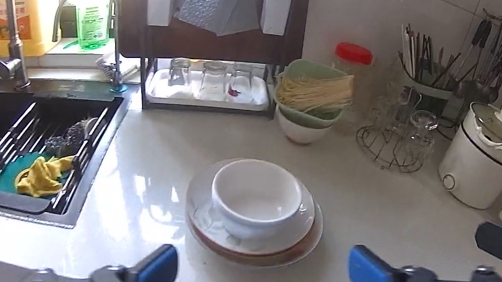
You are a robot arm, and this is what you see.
Can you tell me if the white ceramic bowl at (256, 195) is right or left of the white cooker at (489, 148) in this shot?
a. left
b. right
-> a. left
Does the width of the white ceramic bowl at (256, 195) fall short of 260 mm?
a. Yes
b. No
-> a. Yes
If the white ceramic bowl at (256, 195) is your reference, is the white cooker at (489, 148) up or down in this image?
a. up
b. down
-> a. up
